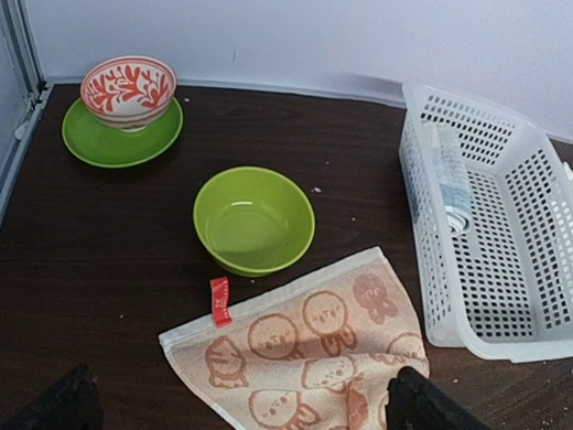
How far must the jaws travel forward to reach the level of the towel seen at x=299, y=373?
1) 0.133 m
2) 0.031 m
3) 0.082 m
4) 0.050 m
1

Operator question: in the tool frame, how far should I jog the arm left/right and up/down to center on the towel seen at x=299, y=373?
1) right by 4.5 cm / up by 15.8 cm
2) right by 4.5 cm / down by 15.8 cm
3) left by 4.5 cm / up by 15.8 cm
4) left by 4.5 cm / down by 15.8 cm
2

